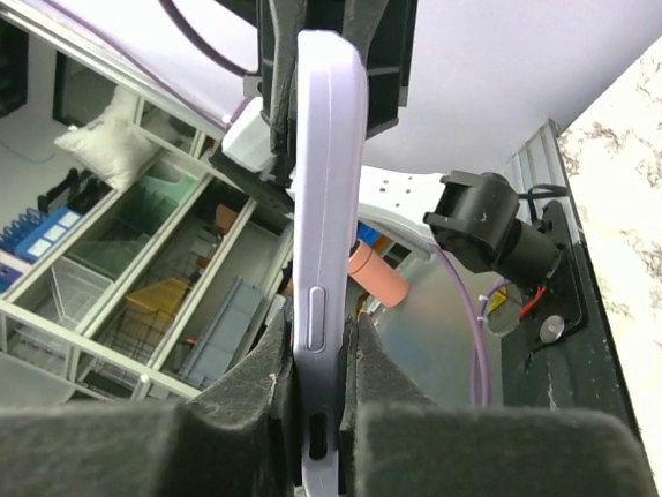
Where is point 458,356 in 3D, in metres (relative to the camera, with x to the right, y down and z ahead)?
(0.166, 0.141, 0.577)

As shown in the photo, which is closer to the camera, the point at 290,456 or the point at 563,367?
the point at 290,456

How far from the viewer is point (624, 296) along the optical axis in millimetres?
379

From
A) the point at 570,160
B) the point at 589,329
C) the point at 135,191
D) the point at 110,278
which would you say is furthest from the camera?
the point at 135,191

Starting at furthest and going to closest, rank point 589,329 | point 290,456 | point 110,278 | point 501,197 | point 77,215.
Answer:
point 77,215, point 110,278, point 501,197, point 589,329, point 290,456

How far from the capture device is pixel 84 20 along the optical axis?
2.375 ft

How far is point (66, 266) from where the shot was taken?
199.0cm

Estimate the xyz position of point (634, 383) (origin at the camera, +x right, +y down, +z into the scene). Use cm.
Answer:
(23.1, 10.2, 32.9)

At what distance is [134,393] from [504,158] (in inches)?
68.88

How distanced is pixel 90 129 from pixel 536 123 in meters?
2.226

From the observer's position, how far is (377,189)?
501 millimetres

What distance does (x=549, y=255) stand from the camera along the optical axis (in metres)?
0.467

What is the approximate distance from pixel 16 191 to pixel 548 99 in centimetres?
245.0

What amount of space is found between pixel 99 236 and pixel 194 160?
26.87 inches

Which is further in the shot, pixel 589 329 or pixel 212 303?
pixel 212 303

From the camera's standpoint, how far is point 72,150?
7.293 ft

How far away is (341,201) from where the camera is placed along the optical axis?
0.090 meters

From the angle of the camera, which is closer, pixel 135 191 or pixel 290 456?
pixel 290 456

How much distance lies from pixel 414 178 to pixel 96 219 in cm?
206.0

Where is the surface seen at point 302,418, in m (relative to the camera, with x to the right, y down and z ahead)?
(-0.006, 0.038, 0.100)

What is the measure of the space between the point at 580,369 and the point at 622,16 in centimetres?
46.3

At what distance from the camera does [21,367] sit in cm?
193.6

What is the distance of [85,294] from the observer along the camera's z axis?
77.18 inches
